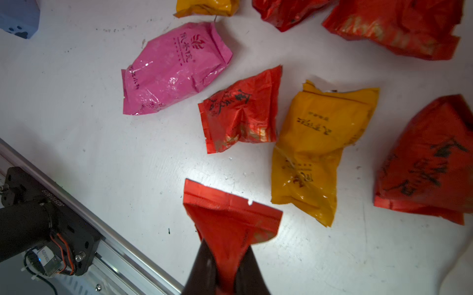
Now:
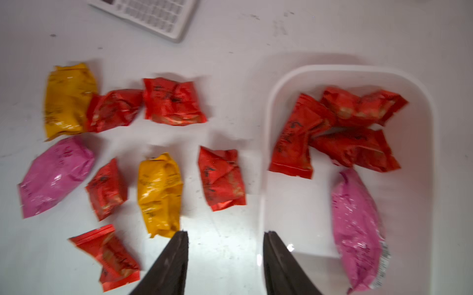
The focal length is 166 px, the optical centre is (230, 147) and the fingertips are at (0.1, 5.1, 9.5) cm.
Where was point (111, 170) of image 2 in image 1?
[261, 87]
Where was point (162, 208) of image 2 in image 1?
[320, 172]
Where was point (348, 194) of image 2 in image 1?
out of view
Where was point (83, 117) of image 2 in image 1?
out of view
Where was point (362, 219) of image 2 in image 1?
out of view
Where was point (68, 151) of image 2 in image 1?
[200, 41]
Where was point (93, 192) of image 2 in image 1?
[220, 113]
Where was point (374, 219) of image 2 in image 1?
out of view
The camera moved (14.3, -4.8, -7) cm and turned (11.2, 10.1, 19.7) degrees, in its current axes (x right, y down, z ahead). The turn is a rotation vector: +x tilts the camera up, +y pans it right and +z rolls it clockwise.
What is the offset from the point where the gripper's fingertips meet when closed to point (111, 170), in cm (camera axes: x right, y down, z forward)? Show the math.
In image 1: (261, 87)
Lens distortion: small
Corrected for the turn = (261, 87) rotated by (-11.2, -10.1, -19.7) degrees = (216, 120)
Shift in x = 216 - 111 = 105 px
Pixels from centre = 216 - 230 = -14 px
Depth = (focal length * move right - pixels from centre * move ahead) / shift = (166 * 14.3 - (-14) * (-7)) / 105 = (2373.8 - 98) / 105 = 2275.8 / 105 = 21.7 cm
Right of the camera ≈ -15.6 cm
Down from the camera ≈ 2.8 cm
Offset = (right, down, depth) - fingertips = (-15.6, 2.8, 21.7) - (0.1, 5.1, 9.5) = (-15.7, -2.3, 12.2) cm
Is that point where the fingertips would close? no
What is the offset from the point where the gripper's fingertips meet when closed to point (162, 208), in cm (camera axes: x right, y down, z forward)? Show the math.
In image 1: (320, 172)
Lens distortion: small
Corrected for the turn = (320, 172) rotated by (-11.2, -10.1, -19.7) degrees = (296, 176)
Shift in x = 296 - 162 = 134 px
Pixels from centre = 296 - 230 = 66 px
Depth = (focal length * move right - pixels from centre * move ahead) / shift = (166 * 14.3 - 66 * (-7)) / 134 = (2373.8 - (-462)) / 134 = 2835.8 / 134 = 21.2 cm
Right of the camera ≈ -8.6 cm
Down from the camera ≈ 7.2 cm
Offset = (right, down, depth) - fingertips = (-8.6, 7.2, 21.2) - (0.1, 5.1, 9.5) = (-8.7, 2.1, 11.7) cm
Is that point where the fingertips would close? no
